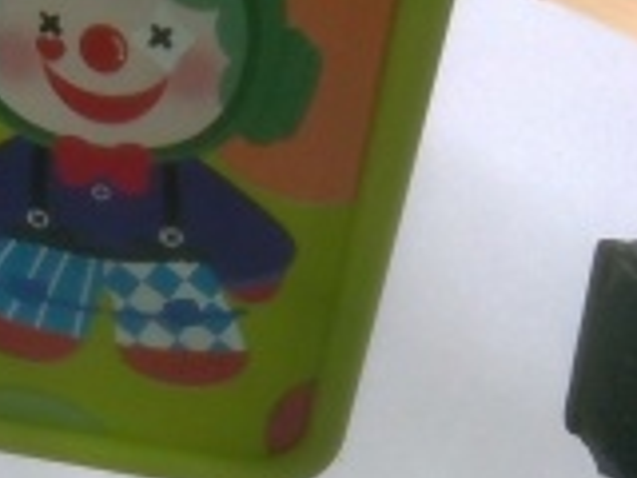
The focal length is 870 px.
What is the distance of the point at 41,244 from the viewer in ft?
0.347

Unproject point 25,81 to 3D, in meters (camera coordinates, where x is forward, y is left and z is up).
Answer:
(0.093, 0.033, 0.018)

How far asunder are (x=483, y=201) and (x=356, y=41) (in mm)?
199

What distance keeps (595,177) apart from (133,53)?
23.5 centimetres

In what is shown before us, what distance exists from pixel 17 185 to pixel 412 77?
47mm

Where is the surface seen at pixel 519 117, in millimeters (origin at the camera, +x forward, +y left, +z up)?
(317, -66, 42)

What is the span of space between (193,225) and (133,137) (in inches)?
0.53

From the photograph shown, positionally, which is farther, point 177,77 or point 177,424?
point 177,424

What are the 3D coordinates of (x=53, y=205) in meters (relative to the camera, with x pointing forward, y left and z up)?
(0.102, 0.032, 0.004)

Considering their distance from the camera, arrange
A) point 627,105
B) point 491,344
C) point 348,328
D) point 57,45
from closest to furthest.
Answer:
point 57,45 < point 348,328 < point 491,344 < point 627,105

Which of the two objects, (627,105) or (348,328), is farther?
(627,105)

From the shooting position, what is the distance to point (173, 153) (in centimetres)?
9.8

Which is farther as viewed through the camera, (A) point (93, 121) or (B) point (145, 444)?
(B) point (145, 444)

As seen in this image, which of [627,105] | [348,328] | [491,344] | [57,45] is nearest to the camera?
[57,45]

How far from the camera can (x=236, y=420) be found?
0.397ft

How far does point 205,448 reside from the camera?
0.407 feet

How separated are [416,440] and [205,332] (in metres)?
0.122

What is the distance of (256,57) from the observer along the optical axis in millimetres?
92

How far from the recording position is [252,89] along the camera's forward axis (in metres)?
0.094

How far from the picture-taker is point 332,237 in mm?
105

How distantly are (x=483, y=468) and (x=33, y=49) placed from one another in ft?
0.546

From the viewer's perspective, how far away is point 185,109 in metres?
0.095

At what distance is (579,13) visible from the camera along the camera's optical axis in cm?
40.3
